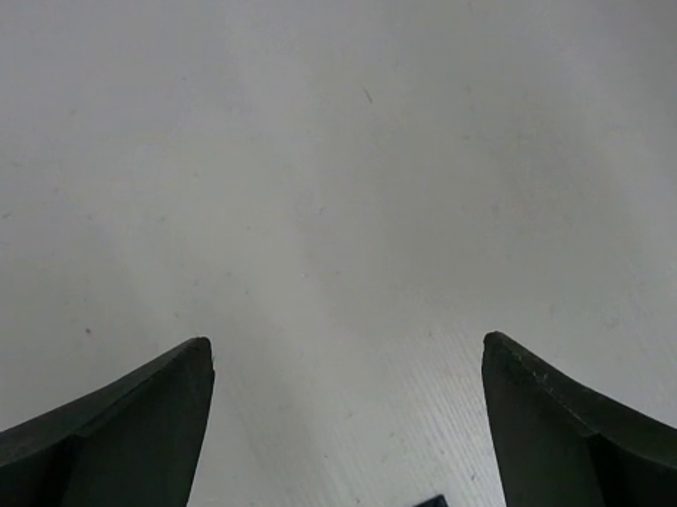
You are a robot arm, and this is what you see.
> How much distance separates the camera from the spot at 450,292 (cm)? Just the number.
33.3
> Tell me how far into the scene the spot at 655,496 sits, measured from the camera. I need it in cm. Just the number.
5.8
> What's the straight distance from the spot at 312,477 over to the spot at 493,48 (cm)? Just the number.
28.9
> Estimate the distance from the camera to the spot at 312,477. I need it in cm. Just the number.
30.4
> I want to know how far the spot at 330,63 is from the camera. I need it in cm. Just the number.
37.3
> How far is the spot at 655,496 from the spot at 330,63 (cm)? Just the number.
34.9
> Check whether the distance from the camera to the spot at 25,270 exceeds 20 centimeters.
Yes
